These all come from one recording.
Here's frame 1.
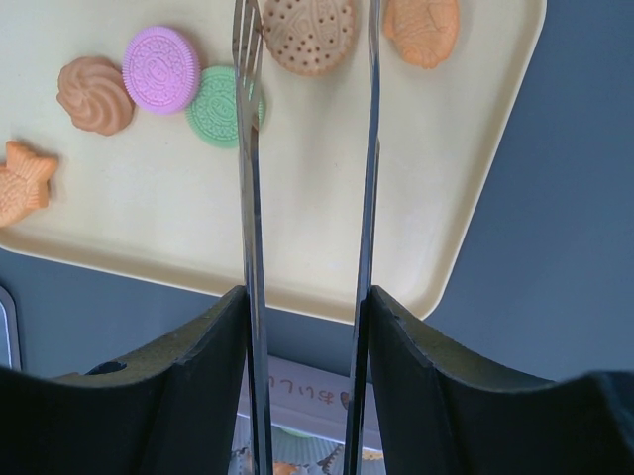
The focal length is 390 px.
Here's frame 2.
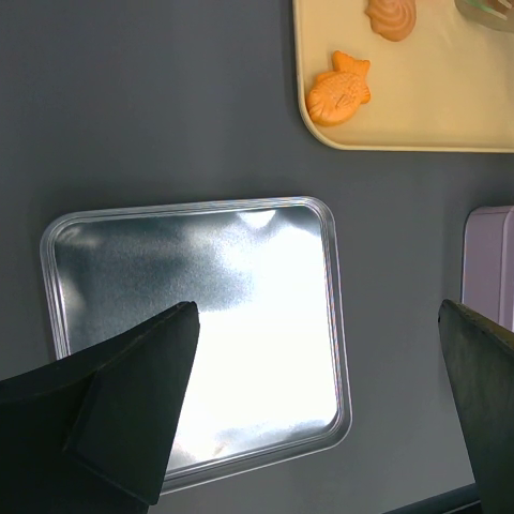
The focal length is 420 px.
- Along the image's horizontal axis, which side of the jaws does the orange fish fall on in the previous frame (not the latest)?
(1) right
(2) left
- (2)
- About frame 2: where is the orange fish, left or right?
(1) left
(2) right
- (2)
